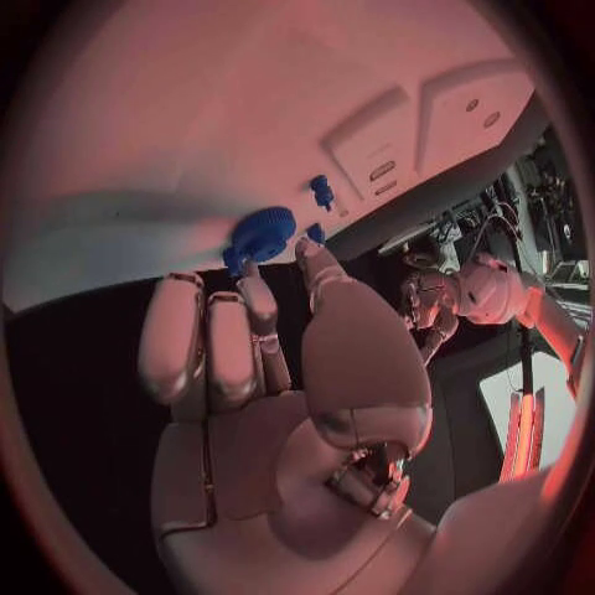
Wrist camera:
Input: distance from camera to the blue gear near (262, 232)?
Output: approximately 126 millimetres
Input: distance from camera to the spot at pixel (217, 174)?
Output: approximately 73 millimetres
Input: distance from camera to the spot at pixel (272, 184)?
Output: approximately 100 millimetres
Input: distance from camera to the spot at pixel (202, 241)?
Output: approximately 123 millimetres
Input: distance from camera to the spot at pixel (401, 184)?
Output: approximately 149 millimetres
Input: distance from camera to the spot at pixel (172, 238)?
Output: approximately 100 millimetres
